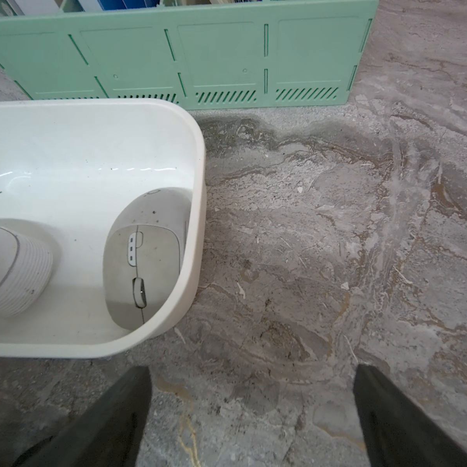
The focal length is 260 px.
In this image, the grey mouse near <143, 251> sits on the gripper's left.
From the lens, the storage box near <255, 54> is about 22.6 centimeters away.
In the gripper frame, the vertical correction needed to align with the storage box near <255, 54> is 11.4 centimeters up.
